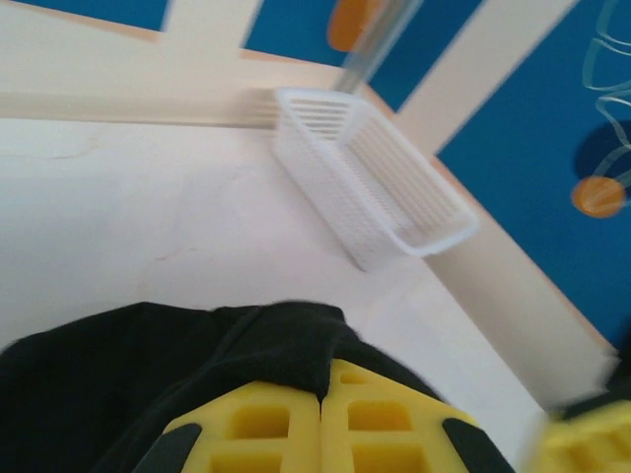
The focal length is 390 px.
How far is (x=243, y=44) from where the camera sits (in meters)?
0.575

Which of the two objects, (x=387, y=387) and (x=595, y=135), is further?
(x=595, y=135)

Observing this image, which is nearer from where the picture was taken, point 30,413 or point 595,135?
point 30,413

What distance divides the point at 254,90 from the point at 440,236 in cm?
40.5

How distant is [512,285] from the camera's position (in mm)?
658

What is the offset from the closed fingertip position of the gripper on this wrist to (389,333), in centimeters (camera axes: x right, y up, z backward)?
(10.0, -10.0, -44.1)

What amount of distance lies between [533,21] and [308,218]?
0.449 m

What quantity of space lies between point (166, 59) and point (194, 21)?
0.063 meters

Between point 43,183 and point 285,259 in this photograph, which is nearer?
point 43,183

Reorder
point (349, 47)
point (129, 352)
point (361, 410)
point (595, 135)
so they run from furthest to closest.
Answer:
point (349, 47) → point (595, 135) → point (129, 352) → point (361, 410)

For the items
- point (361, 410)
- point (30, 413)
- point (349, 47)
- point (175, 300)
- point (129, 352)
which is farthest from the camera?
point (349, 47)

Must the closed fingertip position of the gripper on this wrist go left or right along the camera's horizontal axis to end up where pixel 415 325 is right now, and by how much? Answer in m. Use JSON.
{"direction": "right", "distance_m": 0.146}

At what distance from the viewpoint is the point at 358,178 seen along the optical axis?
763 millimetres

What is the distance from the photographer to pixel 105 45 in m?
0.458

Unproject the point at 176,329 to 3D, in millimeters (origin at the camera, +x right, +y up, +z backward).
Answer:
(-126, -85, -350)

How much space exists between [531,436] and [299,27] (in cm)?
70.6

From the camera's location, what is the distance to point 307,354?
8.1 centimetres

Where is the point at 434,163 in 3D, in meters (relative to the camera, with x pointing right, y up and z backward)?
(0.218, 0.135, -0.715)

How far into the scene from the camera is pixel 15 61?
41.6 centimetres

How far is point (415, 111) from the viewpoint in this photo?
72.1 centimetres

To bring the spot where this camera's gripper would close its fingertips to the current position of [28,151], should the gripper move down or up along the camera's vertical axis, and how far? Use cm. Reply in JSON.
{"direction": "up", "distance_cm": 12.9}

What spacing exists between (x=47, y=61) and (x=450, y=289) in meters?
0.699

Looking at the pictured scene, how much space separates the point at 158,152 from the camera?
52.9 cm

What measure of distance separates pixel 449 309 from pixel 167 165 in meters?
0.490

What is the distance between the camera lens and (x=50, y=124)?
0.464 meters

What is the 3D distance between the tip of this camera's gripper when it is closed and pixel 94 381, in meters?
0.268

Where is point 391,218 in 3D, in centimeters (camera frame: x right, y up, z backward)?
(14.2, 3.3, -72.9)
